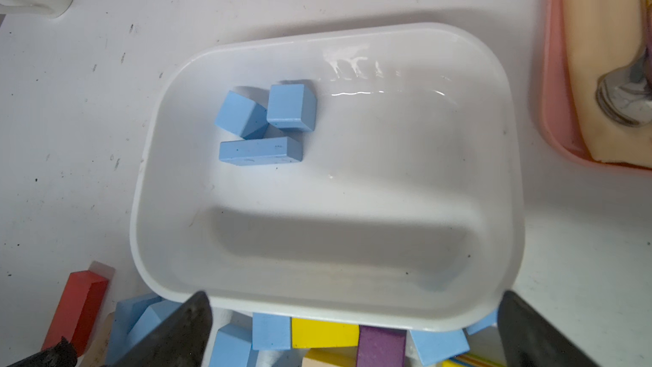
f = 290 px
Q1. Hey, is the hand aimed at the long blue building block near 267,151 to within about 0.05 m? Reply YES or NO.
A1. NO

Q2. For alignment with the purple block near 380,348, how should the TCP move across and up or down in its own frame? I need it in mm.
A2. 16 mm to the right and 98 mm down

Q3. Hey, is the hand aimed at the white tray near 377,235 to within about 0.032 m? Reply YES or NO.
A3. NO

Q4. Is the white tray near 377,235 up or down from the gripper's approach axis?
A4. down

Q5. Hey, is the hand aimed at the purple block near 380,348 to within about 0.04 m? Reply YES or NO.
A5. NO

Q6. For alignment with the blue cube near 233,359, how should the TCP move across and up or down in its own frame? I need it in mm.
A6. 89 mm to the left and 137 mm down

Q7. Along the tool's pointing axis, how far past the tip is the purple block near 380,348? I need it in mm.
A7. ~44 mm

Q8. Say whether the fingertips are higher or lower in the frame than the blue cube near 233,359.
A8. higher

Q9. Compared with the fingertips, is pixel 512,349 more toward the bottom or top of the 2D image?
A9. bottom

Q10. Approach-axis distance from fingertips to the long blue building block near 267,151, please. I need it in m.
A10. ~0.134 m

